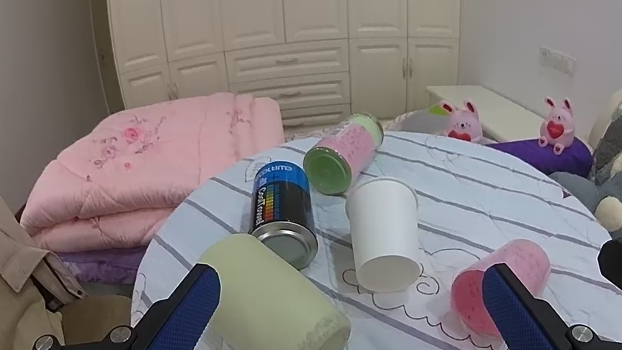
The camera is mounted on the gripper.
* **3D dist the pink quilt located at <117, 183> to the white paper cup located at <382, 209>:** 815 mm
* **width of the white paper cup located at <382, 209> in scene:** 57 mm
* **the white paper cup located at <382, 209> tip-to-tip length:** 105 mm
